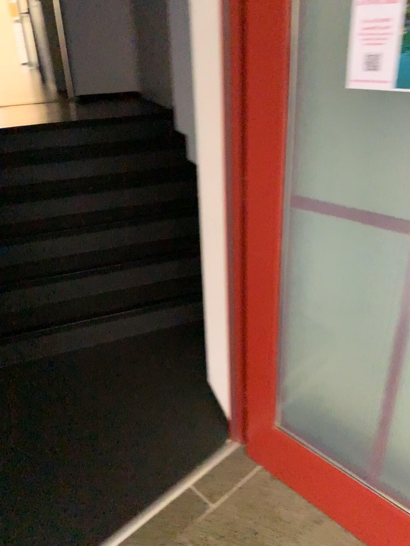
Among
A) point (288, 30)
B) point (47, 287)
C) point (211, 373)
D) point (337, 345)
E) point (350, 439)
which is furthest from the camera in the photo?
point (47, 287)

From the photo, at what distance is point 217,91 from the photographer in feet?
4.80

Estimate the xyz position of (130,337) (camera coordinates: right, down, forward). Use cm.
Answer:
(-42, 40, 261)

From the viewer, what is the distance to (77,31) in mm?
4164

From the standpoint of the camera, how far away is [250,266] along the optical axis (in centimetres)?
153

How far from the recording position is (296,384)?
1594 mm

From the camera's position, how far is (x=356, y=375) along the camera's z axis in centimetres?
138

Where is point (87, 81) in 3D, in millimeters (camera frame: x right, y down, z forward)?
(-1108, -1771, 4352)

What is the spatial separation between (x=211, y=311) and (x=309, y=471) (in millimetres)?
748

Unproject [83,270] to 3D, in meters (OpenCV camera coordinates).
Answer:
(-0.73, 0.02, 2.75)

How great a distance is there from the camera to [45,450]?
1.93 metres

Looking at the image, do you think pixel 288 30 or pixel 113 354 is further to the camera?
pixel 113 354

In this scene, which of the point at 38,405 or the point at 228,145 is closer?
the point at 228,145

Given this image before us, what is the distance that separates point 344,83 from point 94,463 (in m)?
1.66

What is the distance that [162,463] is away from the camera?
6.04 ft

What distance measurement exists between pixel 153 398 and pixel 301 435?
79cm

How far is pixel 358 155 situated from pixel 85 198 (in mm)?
2106

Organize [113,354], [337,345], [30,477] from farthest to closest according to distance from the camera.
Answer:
[113,354] → [30,477] → [337,345]

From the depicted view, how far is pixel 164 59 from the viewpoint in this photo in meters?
3.76

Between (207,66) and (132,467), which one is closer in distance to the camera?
(207,66)

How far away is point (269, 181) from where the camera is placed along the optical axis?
51.6 inches

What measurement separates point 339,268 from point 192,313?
1.48 meters

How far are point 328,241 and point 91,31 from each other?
3803 millimetres
